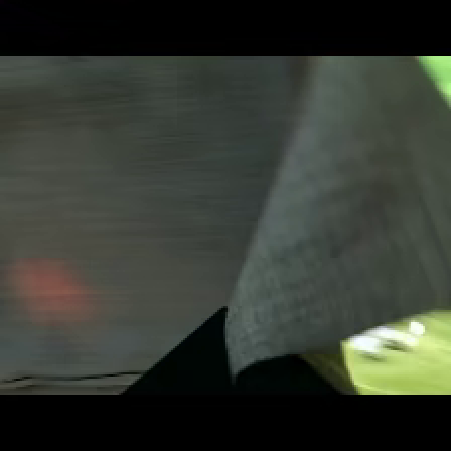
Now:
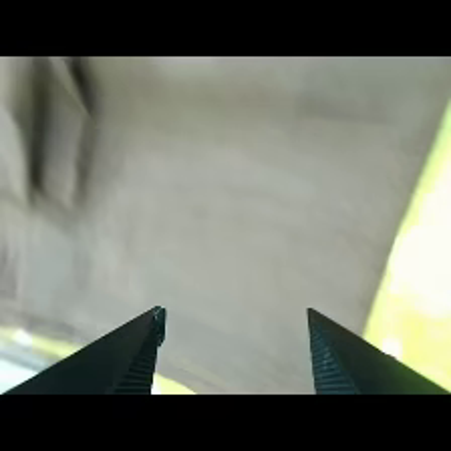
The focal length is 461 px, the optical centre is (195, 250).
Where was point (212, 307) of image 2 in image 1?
out of view
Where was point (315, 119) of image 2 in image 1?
out of view
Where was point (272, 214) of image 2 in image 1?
out of view
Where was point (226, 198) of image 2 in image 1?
out of view
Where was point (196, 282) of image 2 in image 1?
out of view
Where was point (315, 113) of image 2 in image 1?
out of view
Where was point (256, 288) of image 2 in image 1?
out of view
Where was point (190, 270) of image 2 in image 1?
out of view
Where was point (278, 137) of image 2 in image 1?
out of view
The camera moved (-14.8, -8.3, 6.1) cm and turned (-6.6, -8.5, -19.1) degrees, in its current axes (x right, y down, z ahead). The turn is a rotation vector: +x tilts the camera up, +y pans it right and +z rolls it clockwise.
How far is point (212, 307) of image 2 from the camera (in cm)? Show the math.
Same point in image 1: out of view, so can't triangulate
Depth ≈ 31.7 cm
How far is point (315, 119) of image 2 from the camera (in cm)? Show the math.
Same point in image 1: out of view, so can't triangulate
Depth ≈ 24.4 cm
